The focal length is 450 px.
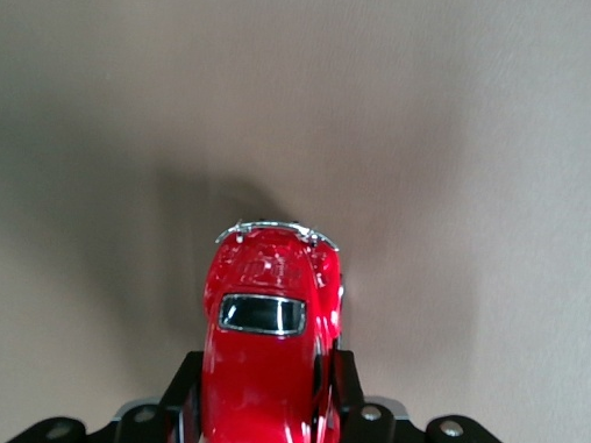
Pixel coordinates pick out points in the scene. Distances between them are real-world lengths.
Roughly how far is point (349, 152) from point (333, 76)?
24 millimetres

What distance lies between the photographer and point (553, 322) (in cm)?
14.0

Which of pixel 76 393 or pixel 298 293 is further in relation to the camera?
pixel 76 393

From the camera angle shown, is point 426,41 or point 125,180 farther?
point 125,180

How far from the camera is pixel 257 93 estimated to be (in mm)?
141

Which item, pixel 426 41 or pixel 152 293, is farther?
pixel 152 293

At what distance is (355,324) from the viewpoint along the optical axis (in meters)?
0.154

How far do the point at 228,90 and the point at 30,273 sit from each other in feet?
0.363

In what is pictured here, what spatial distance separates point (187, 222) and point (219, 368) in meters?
0.053

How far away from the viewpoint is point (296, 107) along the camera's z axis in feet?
0.459

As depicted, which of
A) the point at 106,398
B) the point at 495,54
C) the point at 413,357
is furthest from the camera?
the point at 106,398

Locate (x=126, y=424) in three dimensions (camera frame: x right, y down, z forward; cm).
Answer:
(-4.2, 5.1, 11.4)

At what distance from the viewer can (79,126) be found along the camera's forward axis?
0.518 feet

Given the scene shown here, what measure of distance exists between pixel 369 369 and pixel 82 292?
11.3 centimetres

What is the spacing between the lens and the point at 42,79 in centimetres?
15.6

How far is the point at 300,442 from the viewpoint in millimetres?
130

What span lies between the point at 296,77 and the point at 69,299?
123 millimetres

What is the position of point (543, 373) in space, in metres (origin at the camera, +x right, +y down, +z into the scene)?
(0.079, 0.049, 0.144)

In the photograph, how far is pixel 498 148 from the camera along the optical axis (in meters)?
0.130

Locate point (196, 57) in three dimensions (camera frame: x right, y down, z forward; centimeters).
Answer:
(-3.2, -5.3, 14.3)

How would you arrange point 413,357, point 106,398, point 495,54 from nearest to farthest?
point 495,54
point 413,357
point 106,398

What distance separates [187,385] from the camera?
137mm

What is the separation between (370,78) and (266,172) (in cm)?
4.4
